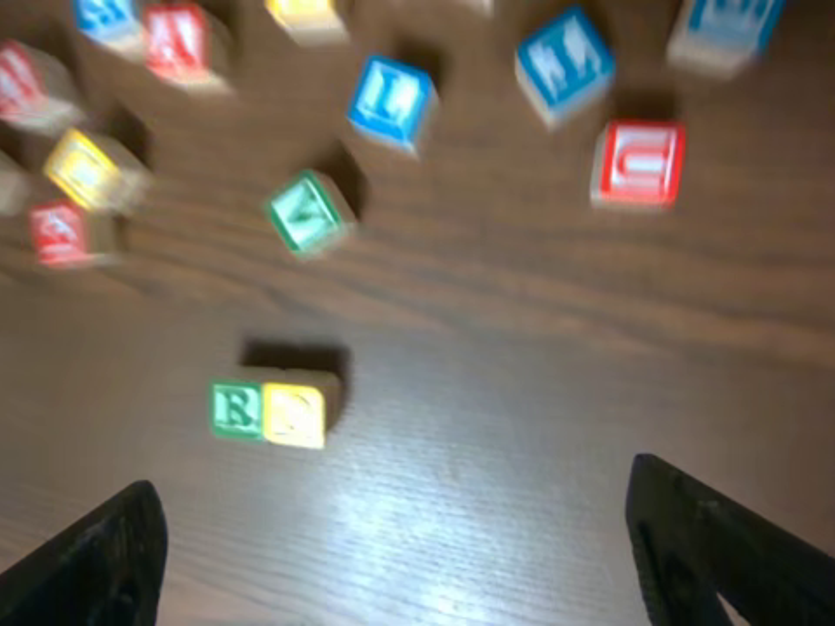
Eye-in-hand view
Sideways direction for the pale yellow-faced cube seen at (x=296, y=409) to reach alignment with the gripper, in image terms: right.
Horizontal direction the green block seen at (x=237, y=397) must be moved in the image to align with the gripper: right.
